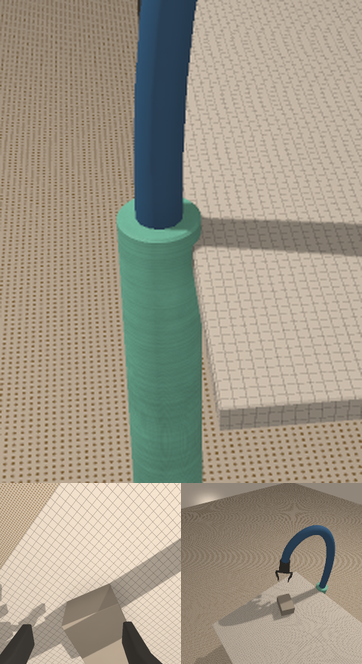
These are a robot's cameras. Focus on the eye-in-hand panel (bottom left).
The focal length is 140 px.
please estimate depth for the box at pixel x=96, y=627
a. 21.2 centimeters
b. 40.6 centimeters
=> a. 21.2 centimeters
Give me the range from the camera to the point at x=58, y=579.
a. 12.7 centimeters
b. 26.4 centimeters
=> b. 26.4 centimeters
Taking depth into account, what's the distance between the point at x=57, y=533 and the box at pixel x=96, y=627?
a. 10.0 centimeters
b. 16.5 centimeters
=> b. 16.5 centimeters
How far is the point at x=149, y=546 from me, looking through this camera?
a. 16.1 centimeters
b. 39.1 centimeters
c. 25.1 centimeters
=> c. 25.1 centimeters
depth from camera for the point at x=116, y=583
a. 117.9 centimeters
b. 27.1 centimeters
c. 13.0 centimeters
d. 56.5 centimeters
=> b. 27.1 centimeters
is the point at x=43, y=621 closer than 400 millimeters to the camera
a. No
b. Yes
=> b. Yes
